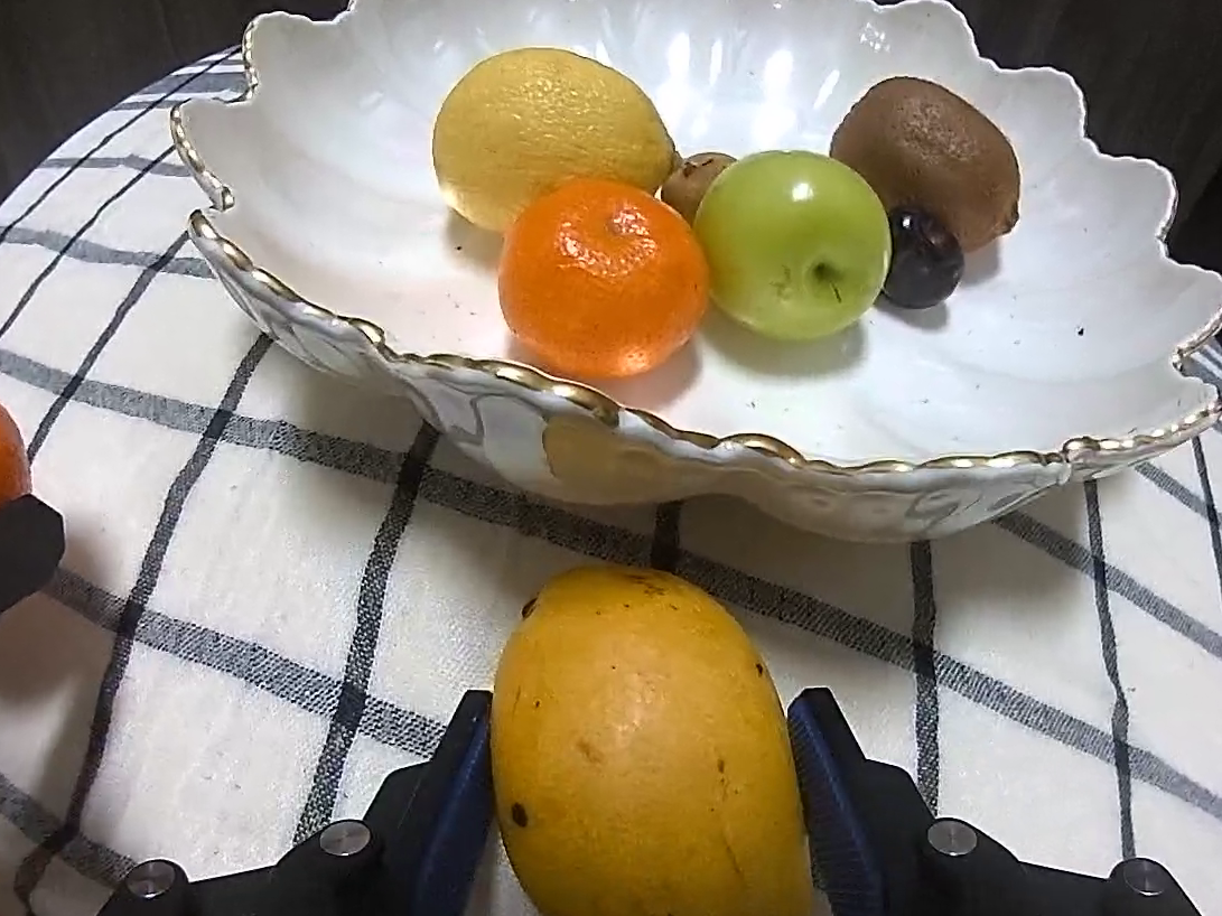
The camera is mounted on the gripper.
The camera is 127 mm above the work surface.
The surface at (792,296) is 31 mm above the work surface.
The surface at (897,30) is 55 mm above the work surface.
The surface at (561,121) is 51 mm above the work surface.
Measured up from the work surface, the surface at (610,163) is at 42 mm.
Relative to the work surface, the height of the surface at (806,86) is 23 mm.
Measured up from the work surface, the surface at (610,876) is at 28 mm.
